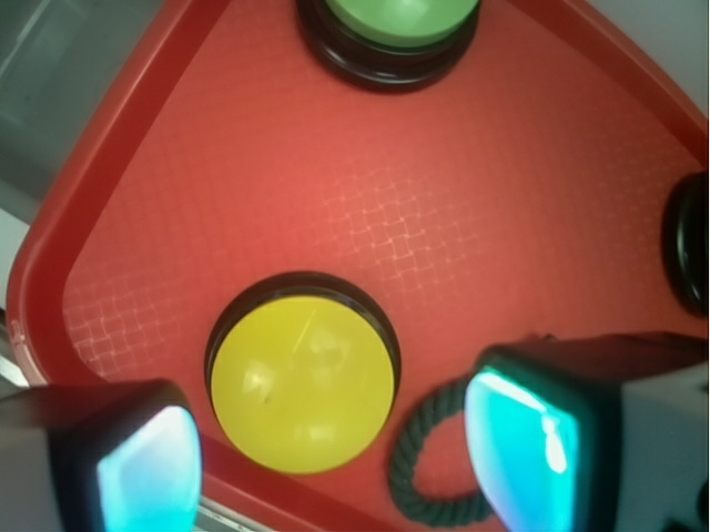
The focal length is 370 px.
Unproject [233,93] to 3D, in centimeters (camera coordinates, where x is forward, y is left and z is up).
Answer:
(16.1, 4.7, 8.0)

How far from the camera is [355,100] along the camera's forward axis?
6.54 inches

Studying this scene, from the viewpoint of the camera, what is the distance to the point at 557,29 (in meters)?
0.172

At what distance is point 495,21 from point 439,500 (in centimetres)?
23.8

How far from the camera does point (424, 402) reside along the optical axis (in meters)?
0.167

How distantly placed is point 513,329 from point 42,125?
25.1cm

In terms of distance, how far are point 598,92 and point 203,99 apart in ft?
0.645

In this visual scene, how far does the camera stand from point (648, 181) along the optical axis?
181 millimetres

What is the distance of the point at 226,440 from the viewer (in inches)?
6.48

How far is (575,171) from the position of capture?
177 millimetres

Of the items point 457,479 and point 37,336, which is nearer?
point 37,336

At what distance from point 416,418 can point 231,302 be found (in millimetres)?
98

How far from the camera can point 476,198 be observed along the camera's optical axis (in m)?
0.172

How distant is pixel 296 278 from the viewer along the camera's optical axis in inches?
5.95

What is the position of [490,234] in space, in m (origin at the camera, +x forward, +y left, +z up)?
(0.173, -0.073, 0.018)

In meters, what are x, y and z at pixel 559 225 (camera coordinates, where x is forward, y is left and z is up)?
(0.176, -0.110, 0.023)

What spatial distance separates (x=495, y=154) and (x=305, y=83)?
9.5cm

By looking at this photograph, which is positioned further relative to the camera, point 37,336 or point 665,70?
point 665,70

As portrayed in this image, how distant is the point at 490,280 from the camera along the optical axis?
0.569 feet

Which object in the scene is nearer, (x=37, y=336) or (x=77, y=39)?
(x=37, y=336)

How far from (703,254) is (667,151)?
0.194 feet
